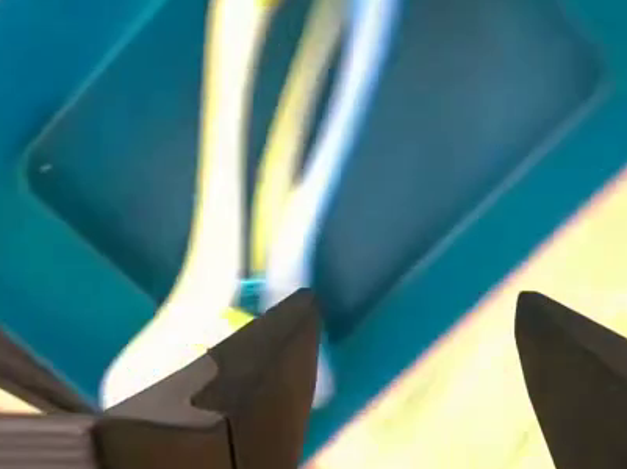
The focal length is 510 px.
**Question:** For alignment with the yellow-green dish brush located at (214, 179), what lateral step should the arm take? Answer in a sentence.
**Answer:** For the fingers to line up with the yellow-green dish brush located at (214, 179), the hand should shift 73 mm to the left.

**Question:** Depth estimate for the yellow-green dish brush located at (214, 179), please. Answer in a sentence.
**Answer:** The estimated depth of the yellow-green dish brush located at (214, 179) from the camera is 189 mm.

